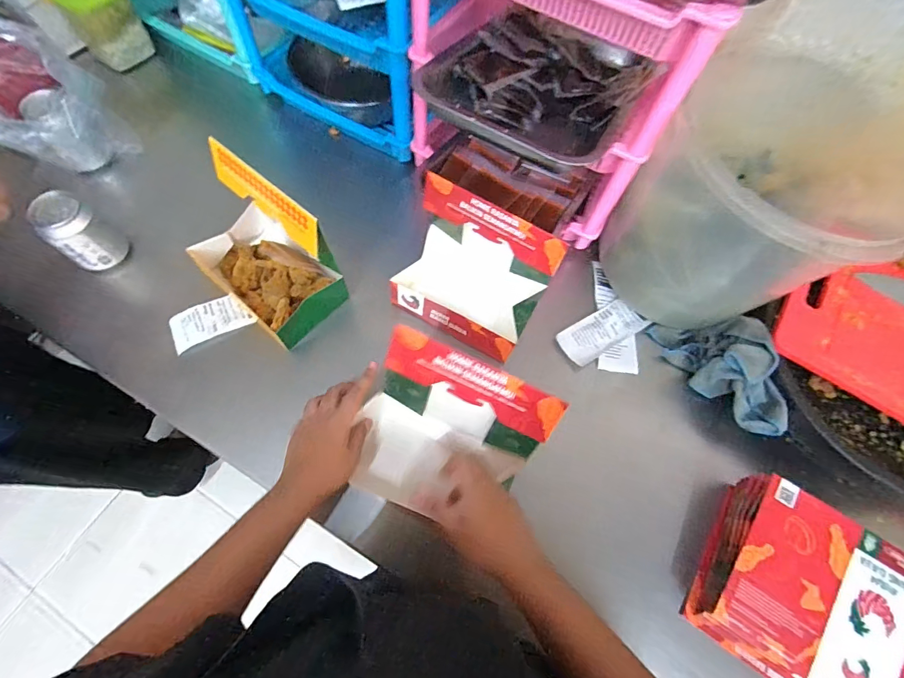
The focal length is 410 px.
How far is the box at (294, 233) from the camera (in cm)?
51.1
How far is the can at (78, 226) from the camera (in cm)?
54.9
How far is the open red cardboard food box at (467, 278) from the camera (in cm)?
50.6
